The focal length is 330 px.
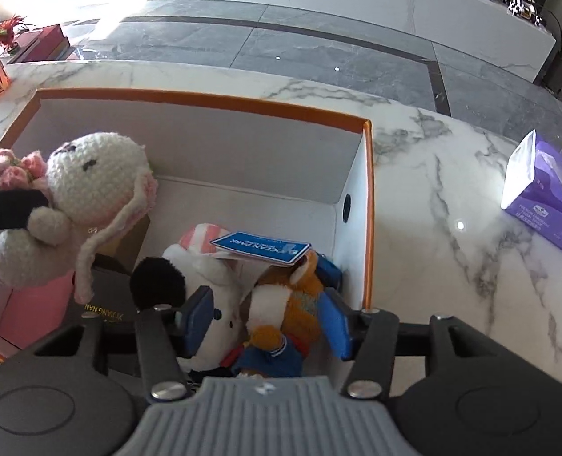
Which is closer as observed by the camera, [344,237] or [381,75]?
[344,237]

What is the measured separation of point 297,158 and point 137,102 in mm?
137

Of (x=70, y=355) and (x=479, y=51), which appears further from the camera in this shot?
(x=479, y=51)

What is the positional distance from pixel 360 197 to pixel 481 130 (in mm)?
321

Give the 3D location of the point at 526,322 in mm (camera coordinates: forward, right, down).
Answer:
(273, 262, 102)

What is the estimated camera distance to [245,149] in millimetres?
266

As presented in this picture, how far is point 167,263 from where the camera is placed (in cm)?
18.9

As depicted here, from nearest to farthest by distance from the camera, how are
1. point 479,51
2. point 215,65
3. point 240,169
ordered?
point 240,169 < point 215,65 < point 479,51

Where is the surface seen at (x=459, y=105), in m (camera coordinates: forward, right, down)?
(1.050, 0.669, -0.447)

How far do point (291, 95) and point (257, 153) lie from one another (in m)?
0.17

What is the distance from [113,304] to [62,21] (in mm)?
1964

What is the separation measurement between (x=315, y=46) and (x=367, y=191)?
116.7 cm

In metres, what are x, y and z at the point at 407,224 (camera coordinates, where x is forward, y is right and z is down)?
(0.319, 0.128, -0.003)

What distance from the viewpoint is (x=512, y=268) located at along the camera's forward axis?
0.991 feet

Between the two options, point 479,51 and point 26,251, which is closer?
point 26,251

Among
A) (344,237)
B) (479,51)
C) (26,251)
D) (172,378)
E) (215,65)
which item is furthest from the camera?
(479,51)

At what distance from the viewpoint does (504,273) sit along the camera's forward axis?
0.980 feet

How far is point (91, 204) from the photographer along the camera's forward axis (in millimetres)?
141

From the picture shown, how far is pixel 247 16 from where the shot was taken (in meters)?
1.24

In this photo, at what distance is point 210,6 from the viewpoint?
128.3cm

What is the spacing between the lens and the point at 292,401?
0.06m

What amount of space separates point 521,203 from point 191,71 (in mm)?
453

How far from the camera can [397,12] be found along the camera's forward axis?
1.20 meters
